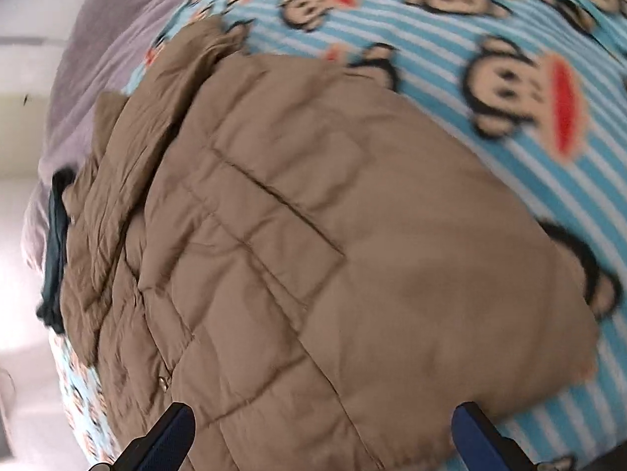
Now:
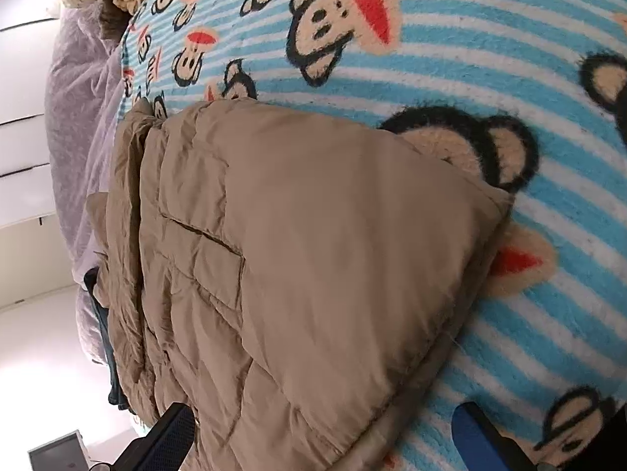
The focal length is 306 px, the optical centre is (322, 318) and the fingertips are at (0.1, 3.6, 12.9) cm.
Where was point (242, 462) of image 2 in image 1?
[234, 448]
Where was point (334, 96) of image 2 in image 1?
[498, 163]
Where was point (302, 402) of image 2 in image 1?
[372, 422]
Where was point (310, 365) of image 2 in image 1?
[405, 396]
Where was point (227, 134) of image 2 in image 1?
[400, 133]
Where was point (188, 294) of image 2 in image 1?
[226, 256]
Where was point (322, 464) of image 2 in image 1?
out of view
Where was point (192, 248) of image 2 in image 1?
[263, 212]
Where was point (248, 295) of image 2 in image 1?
[342, 302]
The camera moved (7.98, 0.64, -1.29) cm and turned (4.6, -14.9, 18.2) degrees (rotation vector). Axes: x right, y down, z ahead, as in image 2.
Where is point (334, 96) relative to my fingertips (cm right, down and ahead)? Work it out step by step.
Same point in image 1: (498, 163)
Lens distortion: too large to triangulate
Estimated depth ~ 11.2 cm
Right of the camera ~ 0.5 cm
Down from the camera ~ -10.1 cm
From the fingertips = (right, down, depth) - fingertips = (0.5, -10.1, 11.2) - (0.1, 3.6, 12.9) = (0.4, -13.7, -1.7) cm
Between the fingers? no
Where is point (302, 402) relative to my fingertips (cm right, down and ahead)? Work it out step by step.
Same point in image 1: (372, 422)
Lens distortion: small
Without the rotation = (372, 422) rotated by (-4.6, 14.9, -18.2) degrees = (501, 424)
Parallax in x = 501 - 302 = 199 px
Pixels from centre = 501 - 322 = 179 px
Depth = (focal length * move right - pixels from centre * move ahead) / parallax = (306 * 7.98 - 179 * (-1.29)) / 199 = (2441.88 - (-230.91)) / 199 = 2672.79 / 199 = 13.4 cm
Right of the camera = (x - centre x) * depth / focal length = (302 - 322) * 13.4 / 306 = -0.9 cm
Down from the camera = (y - centre y) * depth / focal length = (402 - 318) * 13.4 / 306 = 3.7 cm
From the fingertips = (right, down, depth) - fingertips = (-0.9, 3.7, 13.4) - (0.1, 3.6, 12.9) = (-1.0, 0.1, 0.5) cm
Between the fingers? yes
